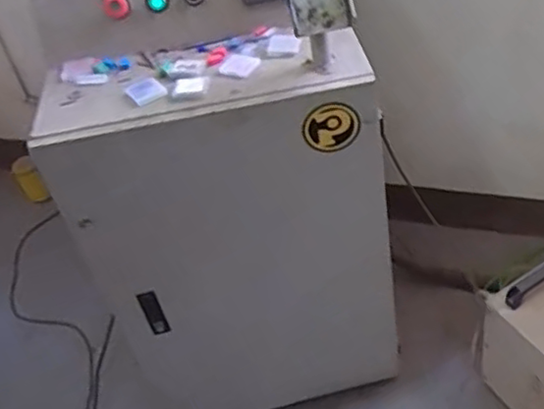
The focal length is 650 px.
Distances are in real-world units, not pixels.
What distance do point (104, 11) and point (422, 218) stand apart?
122.5 cm

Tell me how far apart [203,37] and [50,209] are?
1317 mm

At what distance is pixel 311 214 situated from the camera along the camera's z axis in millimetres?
1332

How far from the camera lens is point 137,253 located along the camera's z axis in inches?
54.82

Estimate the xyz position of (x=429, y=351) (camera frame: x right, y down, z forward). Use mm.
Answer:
(387, 361, 1577)

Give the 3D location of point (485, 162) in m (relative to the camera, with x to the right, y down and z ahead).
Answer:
(0.643, -0.125, 1.892)

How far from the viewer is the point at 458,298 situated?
1.671 m

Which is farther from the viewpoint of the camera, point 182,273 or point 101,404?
point 101,404

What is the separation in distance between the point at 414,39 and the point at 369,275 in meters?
0.652

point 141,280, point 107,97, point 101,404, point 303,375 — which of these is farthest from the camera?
point 101,404

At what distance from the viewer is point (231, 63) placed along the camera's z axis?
1141 millimetres

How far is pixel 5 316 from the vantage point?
214.8cm

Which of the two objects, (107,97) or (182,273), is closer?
(107,97)

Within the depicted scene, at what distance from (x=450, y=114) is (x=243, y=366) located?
0.896 metres

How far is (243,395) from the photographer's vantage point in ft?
5.301

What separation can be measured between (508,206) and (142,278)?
3.709 ft

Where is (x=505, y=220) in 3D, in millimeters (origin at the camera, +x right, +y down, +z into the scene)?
(736, 53, 1980)

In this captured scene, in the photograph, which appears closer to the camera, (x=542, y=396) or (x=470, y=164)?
(x=542, y=396)

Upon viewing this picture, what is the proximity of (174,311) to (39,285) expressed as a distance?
2.483 feet

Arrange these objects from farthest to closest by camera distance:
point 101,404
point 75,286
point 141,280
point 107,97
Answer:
point 75,286 > point 101,404 > point 141,280 > point 107,97

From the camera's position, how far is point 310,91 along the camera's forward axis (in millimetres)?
1070

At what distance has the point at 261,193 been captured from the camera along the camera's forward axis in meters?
1.274

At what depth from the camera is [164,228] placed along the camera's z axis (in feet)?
4.421
